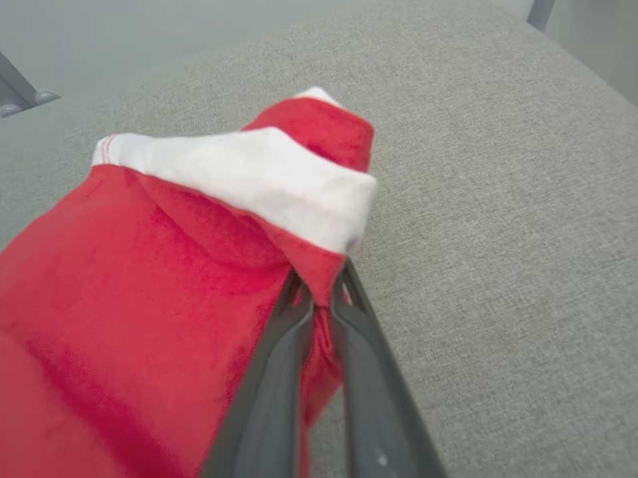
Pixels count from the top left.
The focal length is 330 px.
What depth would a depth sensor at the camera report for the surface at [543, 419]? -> 5.0 inches.
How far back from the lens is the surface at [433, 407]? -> 5.2 inches.
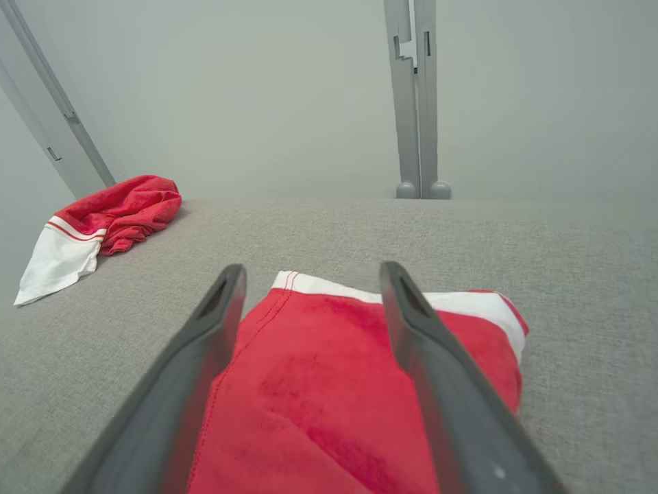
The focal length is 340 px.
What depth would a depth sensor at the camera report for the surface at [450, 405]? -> 2.7 inches.
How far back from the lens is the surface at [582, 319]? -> 8.8 inches.
